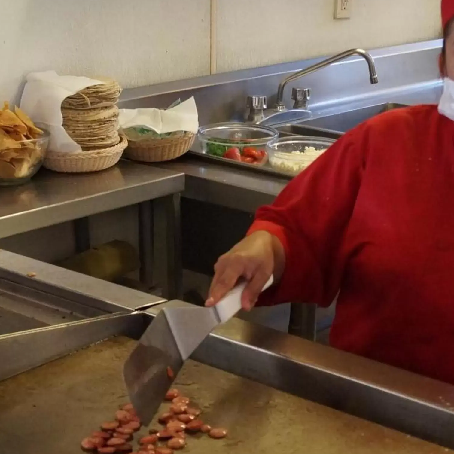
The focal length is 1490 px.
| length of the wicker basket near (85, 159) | 0.6ft |
